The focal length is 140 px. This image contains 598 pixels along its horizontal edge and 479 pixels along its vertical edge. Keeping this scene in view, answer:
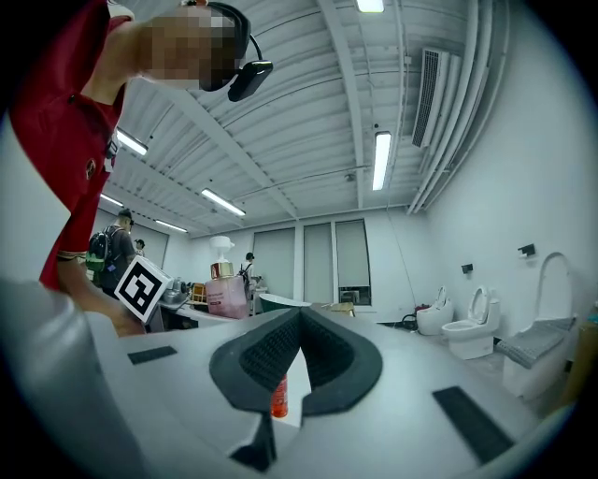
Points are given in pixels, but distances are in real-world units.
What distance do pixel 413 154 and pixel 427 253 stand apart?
2.177 meters

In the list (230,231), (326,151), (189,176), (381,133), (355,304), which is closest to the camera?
(381,133)

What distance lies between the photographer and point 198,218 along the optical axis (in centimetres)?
434.8

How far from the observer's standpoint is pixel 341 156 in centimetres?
215.5

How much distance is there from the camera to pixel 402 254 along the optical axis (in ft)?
9.447

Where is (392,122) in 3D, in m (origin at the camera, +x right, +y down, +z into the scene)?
(1.263, -1.613, 1.407)

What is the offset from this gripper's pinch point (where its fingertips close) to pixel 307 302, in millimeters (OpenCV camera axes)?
(181, 1615, 3415)

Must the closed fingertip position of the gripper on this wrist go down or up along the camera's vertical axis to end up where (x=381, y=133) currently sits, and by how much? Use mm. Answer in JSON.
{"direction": "up", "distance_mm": 1353}

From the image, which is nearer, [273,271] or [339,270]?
[339,270]

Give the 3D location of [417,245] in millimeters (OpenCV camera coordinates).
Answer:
(2727, 153, 2779)

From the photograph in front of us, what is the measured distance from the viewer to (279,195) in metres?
3.119

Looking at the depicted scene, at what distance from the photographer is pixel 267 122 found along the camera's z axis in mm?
1585

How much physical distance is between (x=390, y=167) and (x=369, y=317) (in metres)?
3.173

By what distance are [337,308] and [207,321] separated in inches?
84.28

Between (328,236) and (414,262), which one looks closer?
(414,262)

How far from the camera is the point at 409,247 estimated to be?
284.6 centimetres

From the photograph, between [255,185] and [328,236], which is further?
[328,236]

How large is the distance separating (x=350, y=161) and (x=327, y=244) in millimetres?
2184

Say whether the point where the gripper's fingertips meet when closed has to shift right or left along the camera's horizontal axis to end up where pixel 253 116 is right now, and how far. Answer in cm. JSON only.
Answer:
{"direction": "left", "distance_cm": 62.7}

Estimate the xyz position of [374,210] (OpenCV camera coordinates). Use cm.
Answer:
(193.6, -74.6, 347.3)

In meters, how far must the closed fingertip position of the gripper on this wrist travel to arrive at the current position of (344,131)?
2.340

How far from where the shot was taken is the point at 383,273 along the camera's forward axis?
295.8 cm

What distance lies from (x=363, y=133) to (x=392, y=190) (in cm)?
173.5

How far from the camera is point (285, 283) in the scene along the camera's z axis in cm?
387.5

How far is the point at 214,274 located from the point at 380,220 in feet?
12.603

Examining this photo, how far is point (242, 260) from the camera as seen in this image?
4453 millimetres

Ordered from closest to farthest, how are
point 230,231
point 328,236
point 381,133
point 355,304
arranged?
point 381,133 < point 355,304 < point 328,236 < point 230,231
